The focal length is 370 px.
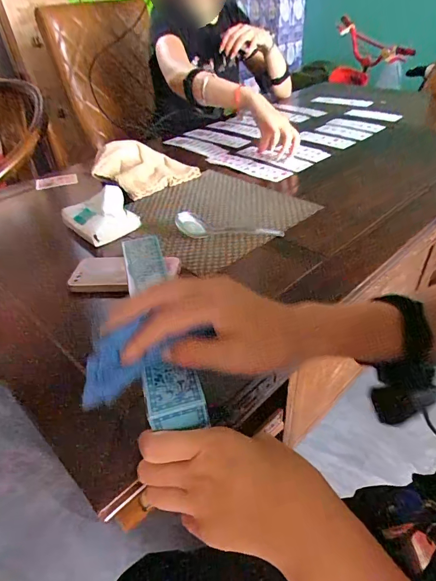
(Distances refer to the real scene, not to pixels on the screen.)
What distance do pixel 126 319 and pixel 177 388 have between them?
62mm

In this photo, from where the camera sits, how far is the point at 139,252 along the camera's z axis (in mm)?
387

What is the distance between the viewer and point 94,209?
0.618 meters

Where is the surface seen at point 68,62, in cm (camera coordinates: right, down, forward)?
(-52.5, -79.5, 138.6)

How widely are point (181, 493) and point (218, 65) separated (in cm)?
118.3

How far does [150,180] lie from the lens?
75.9 centimetres

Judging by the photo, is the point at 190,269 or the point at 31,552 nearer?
the point at 190,269

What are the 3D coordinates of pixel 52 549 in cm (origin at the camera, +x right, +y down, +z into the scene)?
(-42.1, 65.8, 88.1)

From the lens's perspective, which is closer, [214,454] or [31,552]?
[214,454]

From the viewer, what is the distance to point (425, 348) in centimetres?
30.2

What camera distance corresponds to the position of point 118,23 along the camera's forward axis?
1.314m

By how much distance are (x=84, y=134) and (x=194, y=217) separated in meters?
0.872

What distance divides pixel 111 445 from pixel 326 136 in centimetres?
90.8

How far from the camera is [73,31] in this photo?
1.316 metres

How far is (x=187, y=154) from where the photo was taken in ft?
2.988

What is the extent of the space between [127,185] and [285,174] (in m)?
0.315

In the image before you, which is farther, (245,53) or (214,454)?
(245,53)

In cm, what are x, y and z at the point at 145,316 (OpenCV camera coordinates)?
(-5.0, 1.9, 25.8)

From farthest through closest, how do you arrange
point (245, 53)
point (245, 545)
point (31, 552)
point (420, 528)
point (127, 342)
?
point (245, 53), point (31, 552), point (420, 528), point (127, 342), point (245, 545)

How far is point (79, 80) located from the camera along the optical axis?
4.713 feet

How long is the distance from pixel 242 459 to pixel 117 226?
46.9 cm

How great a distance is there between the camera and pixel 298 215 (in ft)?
2.085

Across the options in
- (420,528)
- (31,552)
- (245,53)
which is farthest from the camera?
(245,53)
